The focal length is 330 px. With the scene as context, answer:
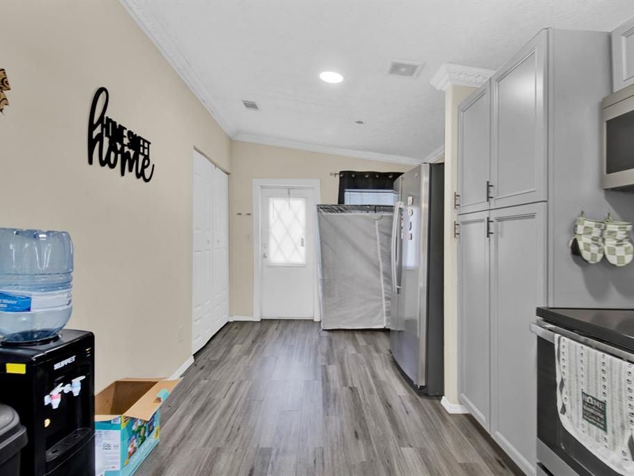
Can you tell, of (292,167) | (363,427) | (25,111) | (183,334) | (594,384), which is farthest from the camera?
(292,167)

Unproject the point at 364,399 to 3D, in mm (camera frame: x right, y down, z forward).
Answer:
(373, 1262, 2576)

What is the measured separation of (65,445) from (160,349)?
141 cm

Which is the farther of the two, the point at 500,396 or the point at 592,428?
the point at 500,396

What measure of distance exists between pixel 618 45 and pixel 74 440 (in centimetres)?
274

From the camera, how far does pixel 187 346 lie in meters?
3.18

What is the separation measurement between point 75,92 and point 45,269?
915 millimetres

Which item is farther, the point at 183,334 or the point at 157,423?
the point at 183,334

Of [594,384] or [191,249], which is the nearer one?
[594,384]

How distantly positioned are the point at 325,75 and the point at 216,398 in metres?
2.73

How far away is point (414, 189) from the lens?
281 cm

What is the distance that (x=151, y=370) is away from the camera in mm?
2465

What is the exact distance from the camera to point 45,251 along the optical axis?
1.43 meters

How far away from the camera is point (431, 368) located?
2.62 meters

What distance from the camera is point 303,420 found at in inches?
89.4

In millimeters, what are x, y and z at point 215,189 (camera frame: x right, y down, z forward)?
(-1287, -615, 4212)

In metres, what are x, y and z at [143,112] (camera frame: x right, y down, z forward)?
(-1.23, -0.89, 2.36)

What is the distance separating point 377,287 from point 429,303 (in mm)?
1828

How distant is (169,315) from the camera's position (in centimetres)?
280

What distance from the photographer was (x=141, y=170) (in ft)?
7.68

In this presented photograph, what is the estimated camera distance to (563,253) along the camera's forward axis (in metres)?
1.42

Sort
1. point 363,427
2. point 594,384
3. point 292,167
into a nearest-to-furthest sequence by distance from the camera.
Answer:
point 594,384 → point 363,427 → point 292,167

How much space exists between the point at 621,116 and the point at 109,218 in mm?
2597
